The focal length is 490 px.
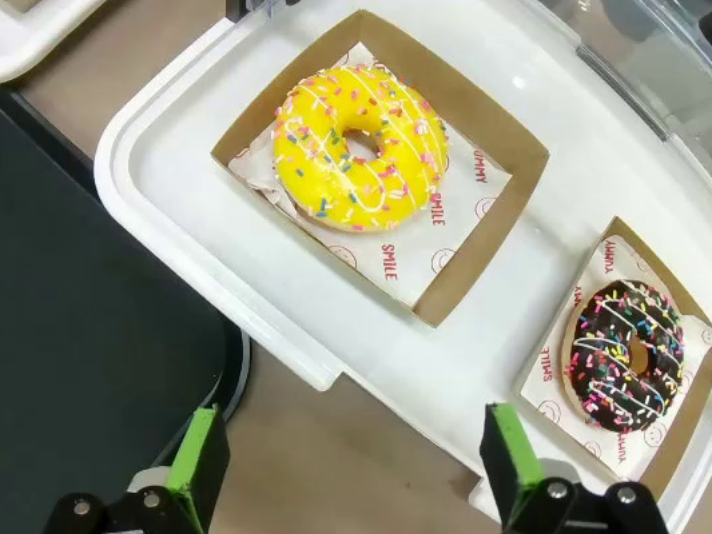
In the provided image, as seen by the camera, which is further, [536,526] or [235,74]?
[235,74]

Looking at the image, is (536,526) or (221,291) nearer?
(536,526)

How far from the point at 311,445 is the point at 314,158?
0.13 metres

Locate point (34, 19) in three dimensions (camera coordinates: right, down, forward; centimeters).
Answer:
(-22.2, -17.6, 25.7)

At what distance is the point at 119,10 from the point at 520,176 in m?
0.27

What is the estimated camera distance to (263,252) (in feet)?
0.76

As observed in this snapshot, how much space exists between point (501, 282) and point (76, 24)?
11.70 inches

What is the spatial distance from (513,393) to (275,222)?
14.4cm

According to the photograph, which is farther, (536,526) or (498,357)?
(498,357)

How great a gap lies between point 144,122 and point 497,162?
0.18 m

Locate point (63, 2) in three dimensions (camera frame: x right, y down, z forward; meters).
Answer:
(-0.198, -0.184, 0.257)

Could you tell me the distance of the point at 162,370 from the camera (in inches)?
8.86

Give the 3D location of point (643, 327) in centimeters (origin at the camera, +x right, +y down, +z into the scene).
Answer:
(14.6, 3.0, 21.7)

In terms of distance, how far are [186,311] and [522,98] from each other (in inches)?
8.59

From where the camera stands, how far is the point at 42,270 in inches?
9.18

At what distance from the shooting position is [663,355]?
0.21 m

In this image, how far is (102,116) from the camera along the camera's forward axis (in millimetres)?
250

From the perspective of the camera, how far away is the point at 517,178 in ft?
0.79

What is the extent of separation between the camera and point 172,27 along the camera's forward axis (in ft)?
0.86

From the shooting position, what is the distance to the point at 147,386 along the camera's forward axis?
0.22 metres

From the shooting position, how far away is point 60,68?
0.843 ft
